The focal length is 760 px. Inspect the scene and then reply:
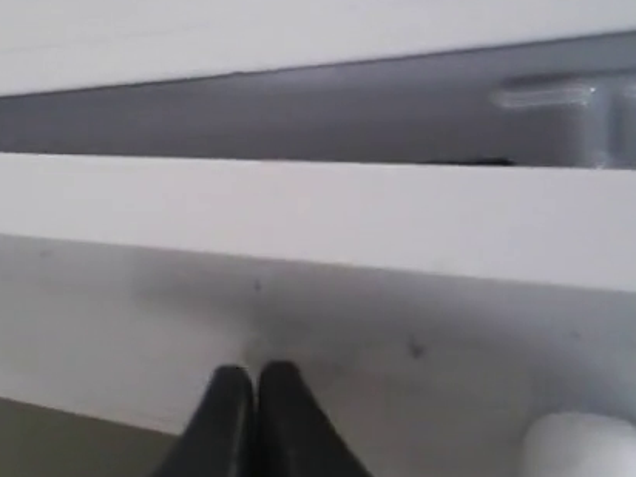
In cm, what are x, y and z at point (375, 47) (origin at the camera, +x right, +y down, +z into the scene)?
(1.3, -4.4, 17.5)

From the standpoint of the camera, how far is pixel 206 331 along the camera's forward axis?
0.125 meters

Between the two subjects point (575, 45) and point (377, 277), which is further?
point (575, 45)

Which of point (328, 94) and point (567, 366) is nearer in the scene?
point (567, 366)

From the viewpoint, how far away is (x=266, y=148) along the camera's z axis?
19.4cm

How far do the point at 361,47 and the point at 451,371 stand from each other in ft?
0.298

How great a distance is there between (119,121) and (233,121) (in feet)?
0.109

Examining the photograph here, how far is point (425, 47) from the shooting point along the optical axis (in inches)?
6.67

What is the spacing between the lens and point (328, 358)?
11.9 cm

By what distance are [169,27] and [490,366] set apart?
0.485 ft

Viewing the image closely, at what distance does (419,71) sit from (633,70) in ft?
0.141

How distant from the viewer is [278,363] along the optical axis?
0.381ft

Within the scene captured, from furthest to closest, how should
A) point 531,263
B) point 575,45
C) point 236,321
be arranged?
1. point 575,45
2. point 236,321
3. point 531,263

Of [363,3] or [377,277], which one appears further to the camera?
[363,3]

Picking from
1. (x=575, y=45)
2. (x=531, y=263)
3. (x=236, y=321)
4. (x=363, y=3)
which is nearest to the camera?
(x=531, y=263)

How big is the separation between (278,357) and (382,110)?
0.077 meters

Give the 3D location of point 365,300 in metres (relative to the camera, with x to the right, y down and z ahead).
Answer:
(0.007, 0.009, 0.108)

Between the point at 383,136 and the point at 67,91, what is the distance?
3.35 inches

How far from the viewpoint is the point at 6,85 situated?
20.8 centimetres

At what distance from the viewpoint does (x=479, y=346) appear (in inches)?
4.20

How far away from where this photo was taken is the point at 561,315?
99 millimetres

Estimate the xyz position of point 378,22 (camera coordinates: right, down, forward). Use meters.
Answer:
(0.015, -0.052, 0.185)

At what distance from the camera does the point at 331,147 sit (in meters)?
0.189
